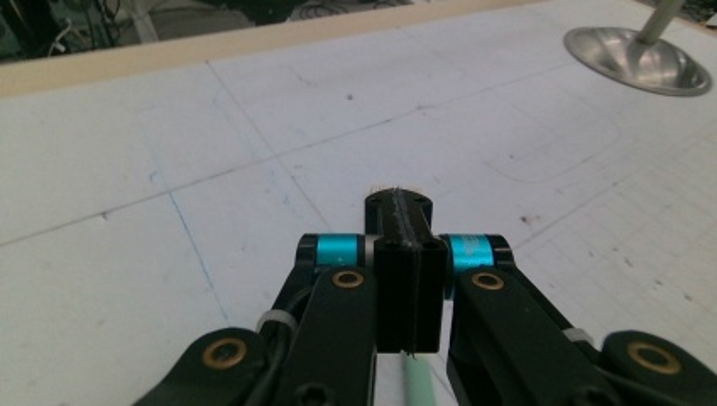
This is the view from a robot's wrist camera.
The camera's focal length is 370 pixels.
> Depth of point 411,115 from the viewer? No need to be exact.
28 centimetres.
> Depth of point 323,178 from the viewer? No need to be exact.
22 centimetres.
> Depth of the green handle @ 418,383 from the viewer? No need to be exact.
15 centimetres.
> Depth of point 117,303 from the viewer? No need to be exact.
16 centimetres.
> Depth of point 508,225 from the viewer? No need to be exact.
21 centimetres.
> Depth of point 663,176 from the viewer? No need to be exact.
26 centimetres.
